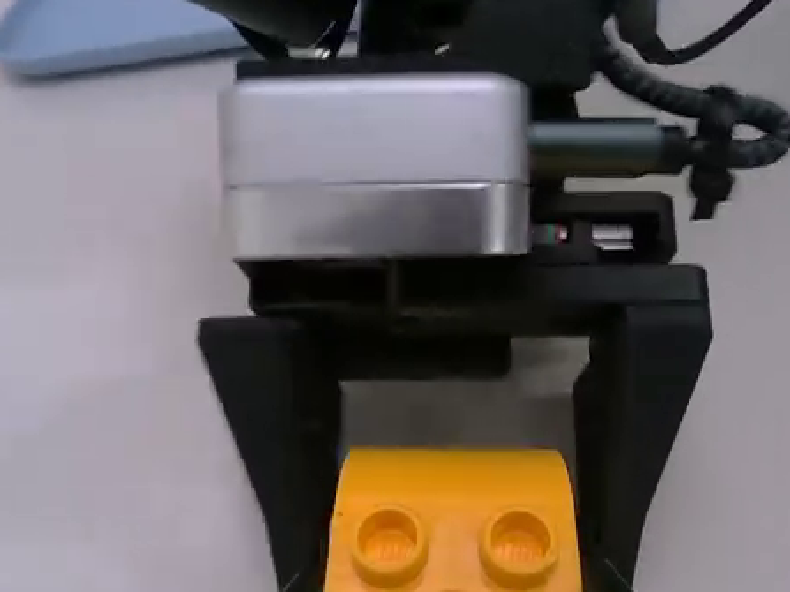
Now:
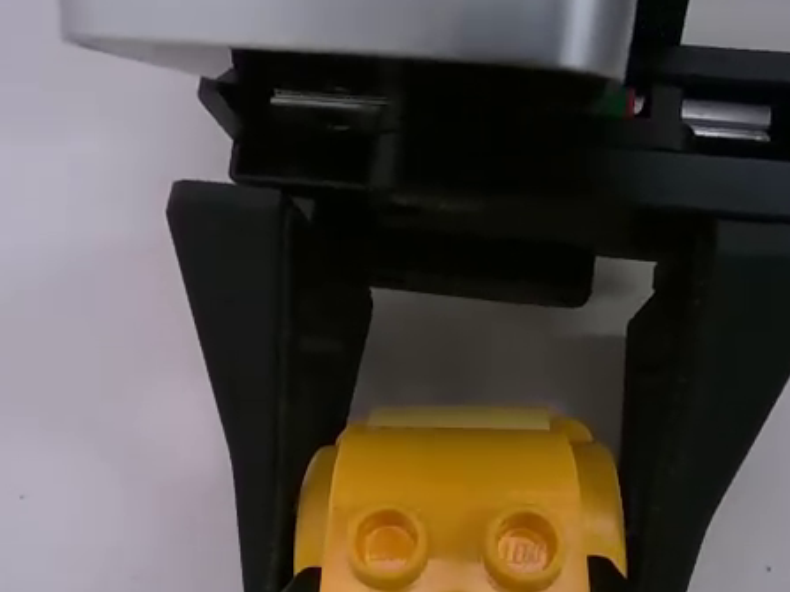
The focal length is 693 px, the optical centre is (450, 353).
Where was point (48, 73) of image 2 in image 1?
[43, 306]
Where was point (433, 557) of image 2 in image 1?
moved
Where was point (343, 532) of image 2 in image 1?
moved
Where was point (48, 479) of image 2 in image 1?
out of view
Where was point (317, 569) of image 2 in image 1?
on the gripper
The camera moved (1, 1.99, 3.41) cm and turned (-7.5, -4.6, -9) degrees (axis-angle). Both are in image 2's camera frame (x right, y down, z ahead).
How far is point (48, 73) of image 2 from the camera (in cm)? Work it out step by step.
Match in image 1: (43, 306)
Lens distortion: small
Corrected for the turn = (43, 306) rotated by (7.5, 4.6, 9) degrees = (125, 160)
Shift in y = 160 - 73 = 87 px
Pixels from centre = 160 - 353 = -193 px
Depth = (focal length · move down - pixels from centre · move ahead) / shift = (693 · 1.99 - (-193) · 3.41) / 87 = (1379.07 - (-658.13)) / 87 = 2037.2 / 87 = 23.4 cm
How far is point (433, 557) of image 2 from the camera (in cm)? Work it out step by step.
Match in image 1: it moved, so can't triangulate
Estimated depth ≈ 8.6 cm
